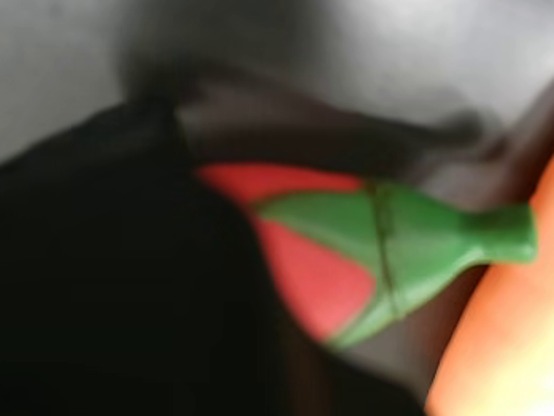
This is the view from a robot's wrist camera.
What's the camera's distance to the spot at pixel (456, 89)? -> About 0.124m
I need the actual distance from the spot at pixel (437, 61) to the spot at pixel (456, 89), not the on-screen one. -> About 0.007m
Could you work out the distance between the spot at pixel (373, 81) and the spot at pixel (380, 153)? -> About 0.016m
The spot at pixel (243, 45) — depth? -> About 0.119m
